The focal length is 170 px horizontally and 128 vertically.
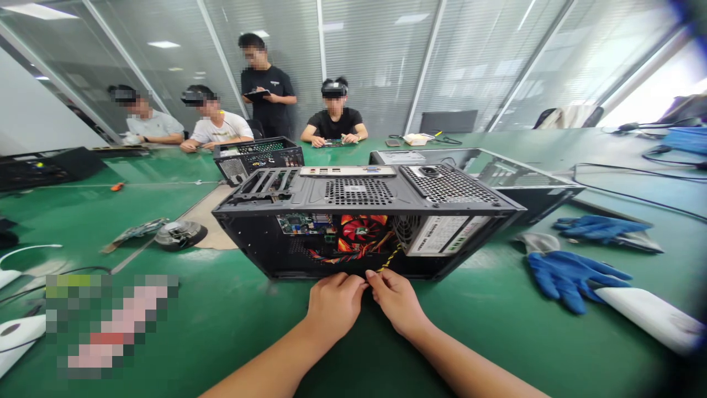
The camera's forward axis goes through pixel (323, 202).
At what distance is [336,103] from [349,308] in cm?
157.8

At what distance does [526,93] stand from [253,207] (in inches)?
192.99

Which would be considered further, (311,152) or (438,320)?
(311,152)

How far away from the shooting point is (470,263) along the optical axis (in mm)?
394

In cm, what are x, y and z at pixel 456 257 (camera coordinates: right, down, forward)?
(20.7, 11.4, 27.1)

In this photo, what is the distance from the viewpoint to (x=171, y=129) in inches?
71.72

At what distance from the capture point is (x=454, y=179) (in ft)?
0.83

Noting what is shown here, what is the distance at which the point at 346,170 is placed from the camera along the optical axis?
300mm

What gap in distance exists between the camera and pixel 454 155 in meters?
0.69

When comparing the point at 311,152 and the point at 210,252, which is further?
the point at 311,152

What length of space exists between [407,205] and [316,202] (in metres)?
0.11

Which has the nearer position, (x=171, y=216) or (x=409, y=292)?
(x=409, y=292)

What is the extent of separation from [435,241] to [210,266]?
0.48 m

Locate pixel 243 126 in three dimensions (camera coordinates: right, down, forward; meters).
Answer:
(-0.695, -0.879, 1.499)

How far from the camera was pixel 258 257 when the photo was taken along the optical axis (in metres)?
0.33

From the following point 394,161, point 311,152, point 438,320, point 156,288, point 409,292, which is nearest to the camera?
point 409,292

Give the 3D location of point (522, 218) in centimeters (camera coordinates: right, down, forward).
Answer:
(54.9, 5.6, 47.8)

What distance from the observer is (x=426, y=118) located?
4.825 feet

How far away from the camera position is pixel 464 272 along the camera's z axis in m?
0.37

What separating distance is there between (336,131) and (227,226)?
1586mm

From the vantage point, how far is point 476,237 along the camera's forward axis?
0.754 ft

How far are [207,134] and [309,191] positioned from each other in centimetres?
192.1

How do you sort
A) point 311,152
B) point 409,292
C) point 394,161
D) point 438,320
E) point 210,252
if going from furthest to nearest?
point 311,152
point 394,161
point 210,252
point 438,320
point 409,292
